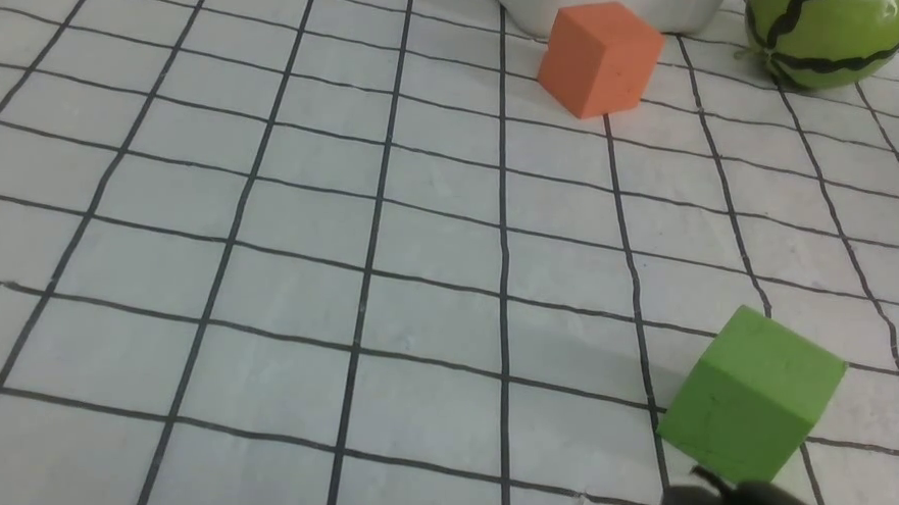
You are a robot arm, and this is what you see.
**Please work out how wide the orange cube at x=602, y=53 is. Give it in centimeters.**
4.6 centimeters.

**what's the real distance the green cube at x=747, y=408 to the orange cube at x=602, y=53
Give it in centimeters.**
18.2 centimeters.

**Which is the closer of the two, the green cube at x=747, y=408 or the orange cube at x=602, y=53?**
The green cube.

